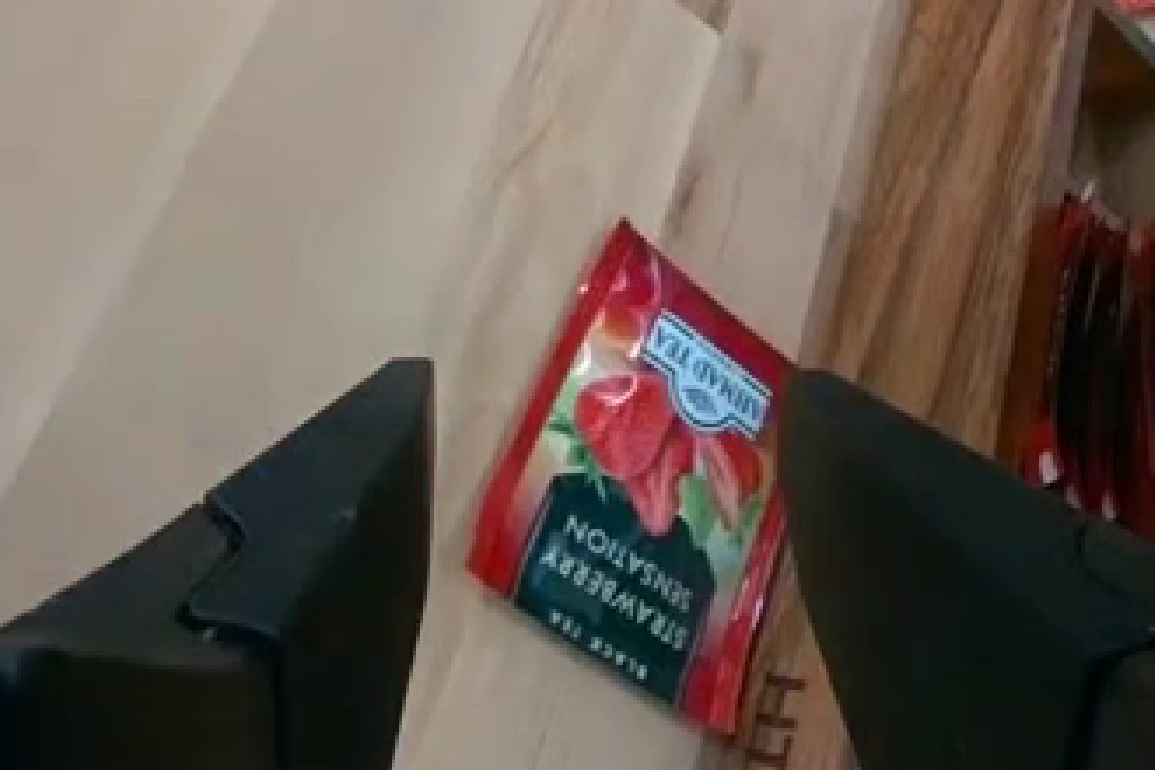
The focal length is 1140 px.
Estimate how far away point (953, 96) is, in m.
0.27
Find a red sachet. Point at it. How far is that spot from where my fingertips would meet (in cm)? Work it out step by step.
Where the fingertips would meet: at (634, 426), depth ≈ 11.0 cm
Red sachet: at (635, 516), depth ≈ 21.2 cm
Forward = object depth - fingertip depth = 21.2 - 11.0 = 10.2 cm
Right of the fingertips ≈ 1.0 cm
Down from the fingertips ≈ 3.5 cm
Straight-line distance = sqrt(forward^2 + right^2 + down^2) = sqrt(10.2^2 + 1.0^2 + 3.5^2) = 10.8 cm
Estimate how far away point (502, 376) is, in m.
0.21
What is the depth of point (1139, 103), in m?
0.30
